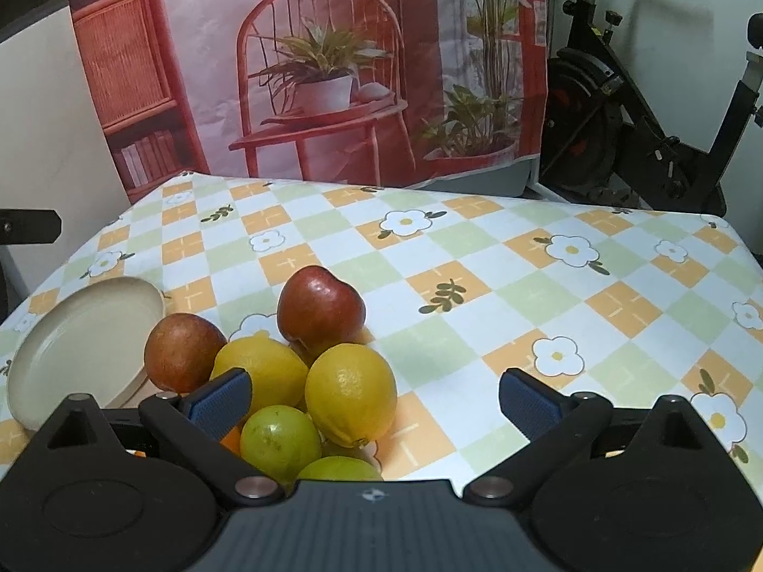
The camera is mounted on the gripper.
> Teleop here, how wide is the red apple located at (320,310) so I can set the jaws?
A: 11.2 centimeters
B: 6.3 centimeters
B
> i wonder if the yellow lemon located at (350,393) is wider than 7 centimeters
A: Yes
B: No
B
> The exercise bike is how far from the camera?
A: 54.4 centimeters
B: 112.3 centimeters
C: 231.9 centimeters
B
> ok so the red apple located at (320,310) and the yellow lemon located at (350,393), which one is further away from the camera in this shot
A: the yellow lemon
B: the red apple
B
